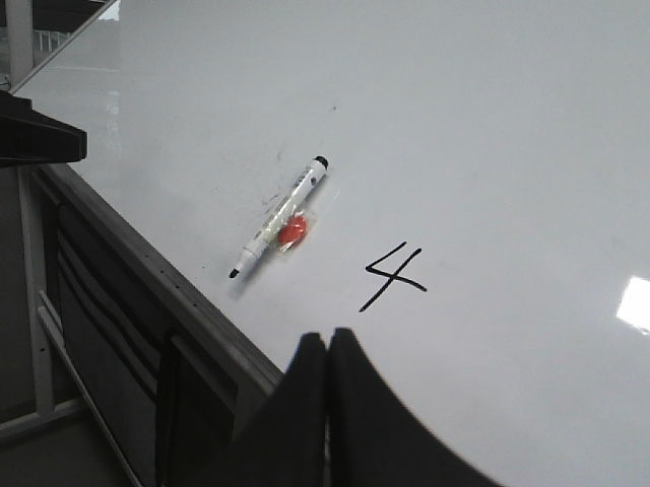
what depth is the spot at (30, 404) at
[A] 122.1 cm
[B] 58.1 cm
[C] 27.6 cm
[A]
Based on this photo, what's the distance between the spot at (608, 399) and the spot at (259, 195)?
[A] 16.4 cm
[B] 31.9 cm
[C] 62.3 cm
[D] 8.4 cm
[B]
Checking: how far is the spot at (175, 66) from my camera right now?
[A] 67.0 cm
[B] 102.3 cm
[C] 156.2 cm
[A]
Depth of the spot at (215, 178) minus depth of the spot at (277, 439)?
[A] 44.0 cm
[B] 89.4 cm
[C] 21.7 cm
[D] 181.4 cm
[A]
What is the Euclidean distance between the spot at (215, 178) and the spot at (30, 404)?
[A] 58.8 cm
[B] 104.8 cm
[B]
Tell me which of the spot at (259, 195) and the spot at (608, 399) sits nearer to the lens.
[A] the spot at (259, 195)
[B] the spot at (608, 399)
[B]
